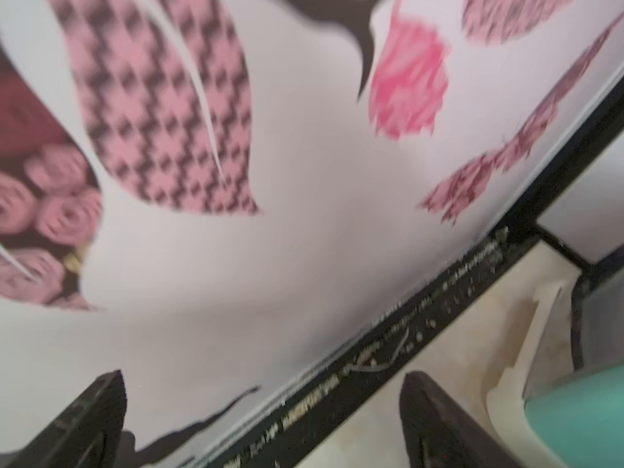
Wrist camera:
> Looking at this photo, what's the depth of the spot at pixel (36, 136)? Measure in centimetres. Round it. Number only.
6
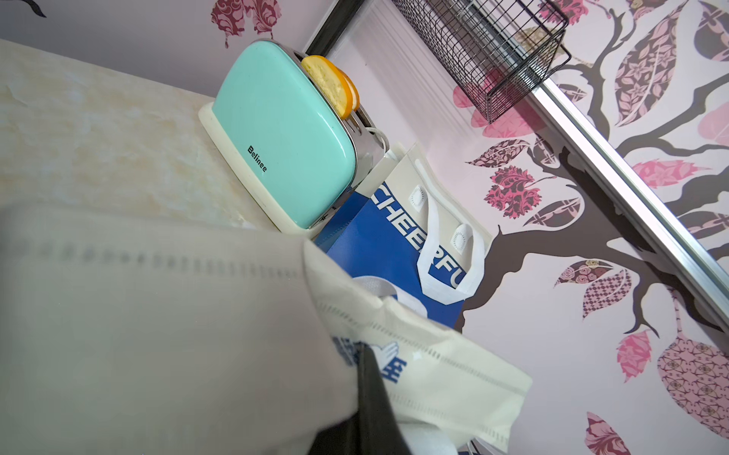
> Looking at this photo, what's the depth of the spot at pixel (557, 377)? Measure in centimetres. Round it. Number only.
44
